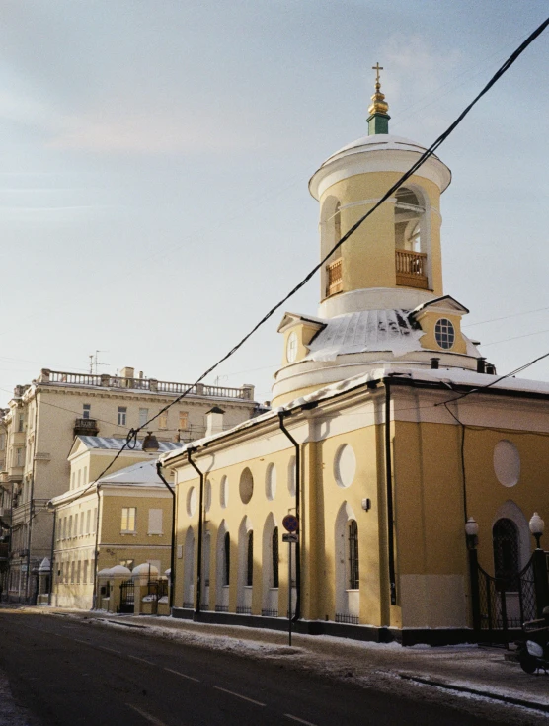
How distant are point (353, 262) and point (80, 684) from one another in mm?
17597

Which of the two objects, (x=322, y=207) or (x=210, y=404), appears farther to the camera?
(x=210, y=404)

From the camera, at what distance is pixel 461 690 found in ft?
37.8

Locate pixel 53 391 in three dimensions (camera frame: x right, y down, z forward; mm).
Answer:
(-16034, 2080, 63188)

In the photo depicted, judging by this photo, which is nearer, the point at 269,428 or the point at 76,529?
the point at 269,428

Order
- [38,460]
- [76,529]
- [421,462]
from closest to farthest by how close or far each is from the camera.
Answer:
1. [421,462]
2. [76,529]
3. [38,460]

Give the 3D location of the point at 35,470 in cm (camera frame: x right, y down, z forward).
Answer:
(-1721, 773, 6250)

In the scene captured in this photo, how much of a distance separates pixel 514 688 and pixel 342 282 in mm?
17619

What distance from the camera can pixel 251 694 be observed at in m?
11.2

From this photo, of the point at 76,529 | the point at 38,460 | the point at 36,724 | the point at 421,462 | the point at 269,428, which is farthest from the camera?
the point at 38,460

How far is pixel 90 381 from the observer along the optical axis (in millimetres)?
65375

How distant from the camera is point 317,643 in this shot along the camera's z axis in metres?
19.1

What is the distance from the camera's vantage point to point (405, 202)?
29.6m

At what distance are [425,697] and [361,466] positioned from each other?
31.4 feet

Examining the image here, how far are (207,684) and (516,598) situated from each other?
9.85 meters

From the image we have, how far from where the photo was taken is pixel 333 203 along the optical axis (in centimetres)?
2903

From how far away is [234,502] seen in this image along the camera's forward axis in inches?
1084

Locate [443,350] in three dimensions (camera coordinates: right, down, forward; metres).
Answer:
(4.85, -0.37, 24.91)

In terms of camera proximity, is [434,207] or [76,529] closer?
[434,207]

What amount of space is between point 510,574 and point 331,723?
11940 mm

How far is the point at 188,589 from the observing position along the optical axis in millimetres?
31297

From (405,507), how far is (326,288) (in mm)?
11223

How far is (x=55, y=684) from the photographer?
12578 millimetres
